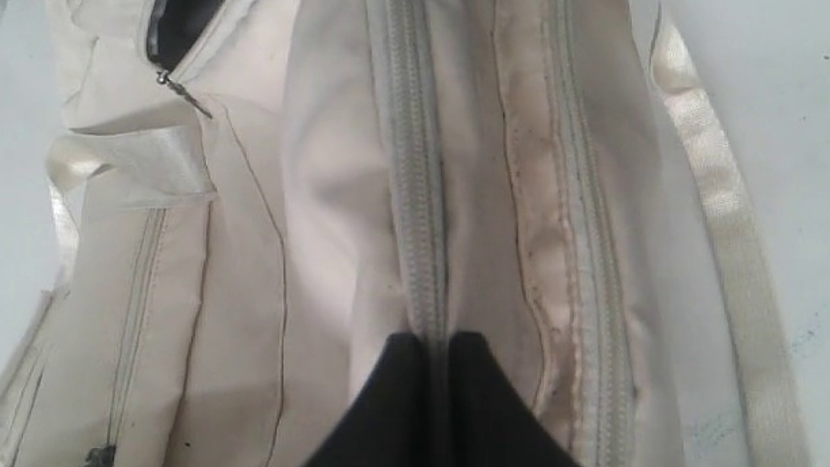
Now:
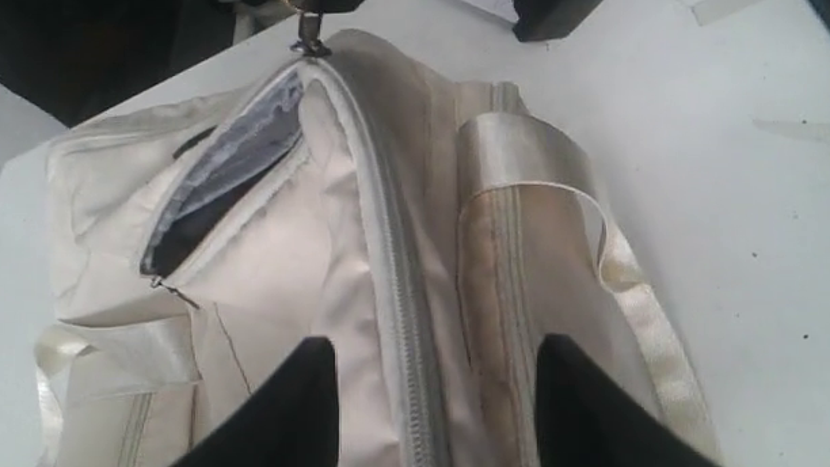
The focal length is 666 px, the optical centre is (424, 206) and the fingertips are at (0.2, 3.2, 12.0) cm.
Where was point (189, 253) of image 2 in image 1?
[195, 39]
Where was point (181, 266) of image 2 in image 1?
[187, 56]
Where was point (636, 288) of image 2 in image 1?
[690, 94]
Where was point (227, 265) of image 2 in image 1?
[237, 53]
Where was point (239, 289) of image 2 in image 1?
[251, 81]
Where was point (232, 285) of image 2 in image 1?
[243, 77]
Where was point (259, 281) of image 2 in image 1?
[272, 71]
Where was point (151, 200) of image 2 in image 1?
out of view
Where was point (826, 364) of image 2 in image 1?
out of view
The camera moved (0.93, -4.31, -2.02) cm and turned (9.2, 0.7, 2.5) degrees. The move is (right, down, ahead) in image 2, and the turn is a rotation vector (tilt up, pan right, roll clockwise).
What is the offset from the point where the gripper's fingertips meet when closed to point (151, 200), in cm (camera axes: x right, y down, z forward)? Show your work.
Match in image 1: out of view, so can't triangulate
Estimated depth ≈ 32.5 cm
Right of the camera = (x − centre x) × depth / focal length = (151 − 424) × 32.5 / 666 = -13.3 cm
Down from the camera = (y − centre y) × depth / focal length = (200 − 206) × 32.5 / 666 = -0.3 cm
Offset = (right, down, depth) − fingertips = (-13.3, -0.3, 32.5) − (0.2, 3.2, 12.0) = (-13.5, -3.5, 20.5) cm
Is that point where the fingertips would close? no
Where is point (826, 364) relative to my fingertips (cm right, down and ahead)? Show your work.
Match in image 1: out of view, so can't triangulate
Estimated depth ≈ 26.4 cm
Right of the camera ≈ 15.7 cm
Down from the camera ≈ 6.2 cm
Offset = (right, down, depth) − fingertips = (15.7, 6.2, 26.4) − (0.2, 3.2, 12.0) = (15.5, 3.0, 14.4) cm
Is that point where the fingertips would close? no
